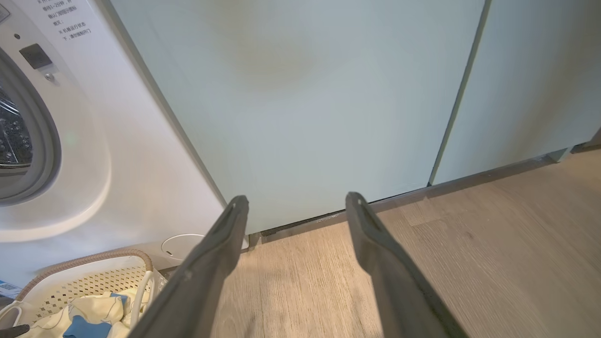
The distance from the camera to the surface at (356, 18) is two hundred sixty-eight millimetres.
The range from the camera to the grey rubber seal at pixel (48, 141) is two hundred ninety-nine millimetres.
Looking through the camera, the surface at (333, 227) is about five hundred ninety-two millimetres away.
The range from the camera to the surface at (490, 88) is three hundred eighty-six millimetres.
